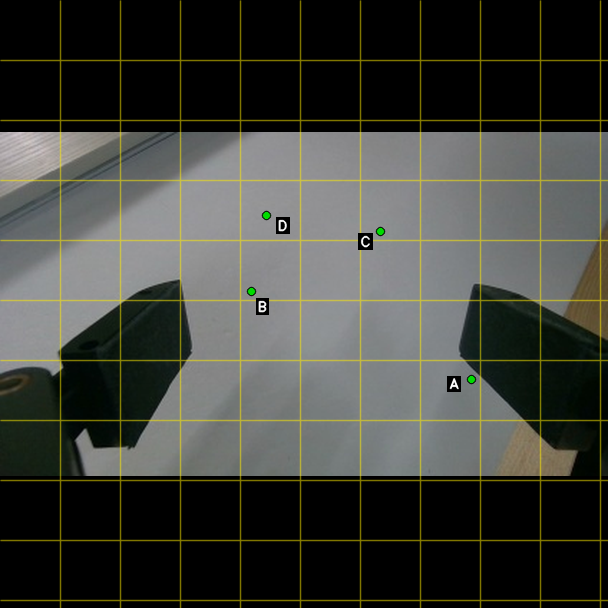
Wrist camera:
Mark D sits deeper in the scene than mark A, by 4.9 cm.
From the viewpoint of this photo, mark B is 15.9 cm away.
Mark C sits 18.3 cm from the camera.
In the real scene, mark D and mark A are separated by 13.9 cm, point to point.
